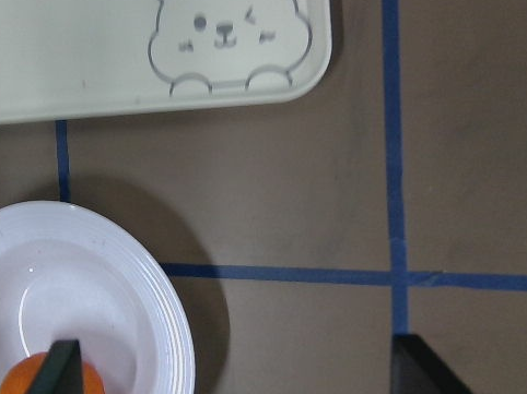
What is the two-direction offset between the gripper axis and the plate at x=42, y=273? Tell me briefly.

It's 0.135m left and 0.054m down.

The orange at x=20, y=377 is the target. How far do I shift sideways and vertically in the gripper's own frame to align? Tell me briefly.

The gripper should go 0.139m left and 0.115m down.

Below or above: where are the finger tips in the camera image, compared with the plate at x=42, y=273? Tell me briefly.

The finger tips appear below the plate at x=42, y=273 in the camera image.

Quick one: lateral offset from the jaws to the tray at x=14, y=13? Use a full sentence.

Relative to the jaws, the side-to-side position of the tray at x=14, y=13 is 0.156m left.

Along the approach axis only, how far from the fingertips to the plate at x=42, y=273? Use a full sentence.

The gripper's remaining advance to be level with the plate at x=42, y=273 is 0.240m.

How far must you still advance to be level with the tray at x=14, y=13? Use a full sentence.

The approach-axis offset between the TCP and the tray at x=14, y=13 is 0.260m.

